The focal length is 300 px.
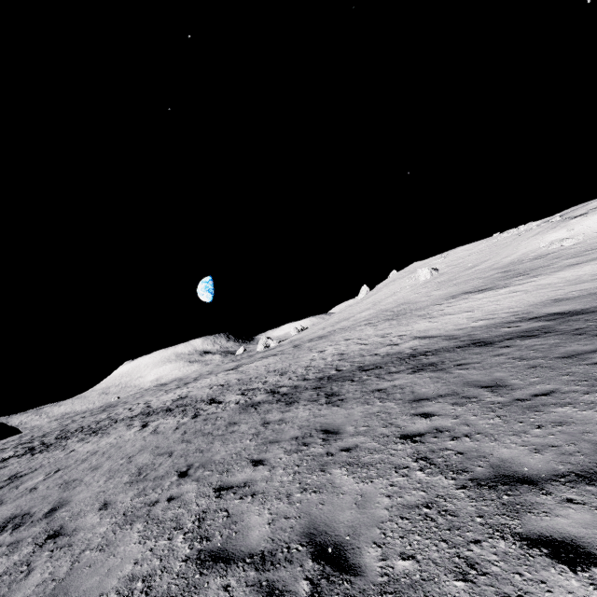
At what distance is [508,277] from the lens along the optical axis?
1102 inches

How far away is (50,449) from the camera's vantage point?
73.4 ft

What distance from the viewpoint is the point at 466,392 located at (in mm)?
7469

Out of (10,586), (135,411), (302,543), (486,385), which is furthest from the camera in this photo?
(135,411)

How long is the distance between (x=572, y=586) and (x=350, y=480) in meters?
3.08

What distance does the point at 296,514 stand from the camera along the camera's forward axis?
15.3ft

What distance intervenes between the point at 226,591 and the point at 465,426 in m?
4.73

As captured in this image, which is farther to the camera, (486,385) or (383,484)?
(486,385)

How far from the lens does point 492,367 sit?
8.80m

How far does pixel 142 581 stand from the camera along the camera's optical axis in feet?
13.9

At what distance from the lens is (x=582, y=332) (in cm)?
934

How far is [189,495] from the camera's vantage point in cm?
658

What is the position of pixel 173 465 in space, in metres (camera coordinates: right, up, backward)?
(-3.84, -5.10, -9.14)

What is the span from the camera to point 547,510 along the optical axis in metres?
3.29

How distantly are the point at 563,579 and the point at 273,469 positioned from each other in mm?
5067

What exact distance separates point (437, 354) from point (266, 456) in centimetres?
865

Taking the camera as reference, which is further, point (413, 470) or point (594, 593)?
point (413, 470)

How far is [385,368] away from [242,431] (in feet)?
21.6

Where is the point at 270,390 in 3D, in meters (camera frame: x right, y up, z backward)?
(-1.64, -5.30, -17.23)

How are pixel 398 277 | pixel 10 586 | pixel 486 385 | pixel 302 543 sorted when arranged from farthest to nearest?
pixel 398 277 → pixel 486 385 → pixel 10 586 → pixel 302 543

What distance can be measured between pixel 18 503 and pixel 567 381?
1685cm

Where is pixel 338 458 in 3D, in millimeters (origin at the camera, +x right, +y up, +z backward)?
(811, -3274, -6109)

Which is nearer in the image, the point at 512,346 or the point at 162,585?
the point at 162,585
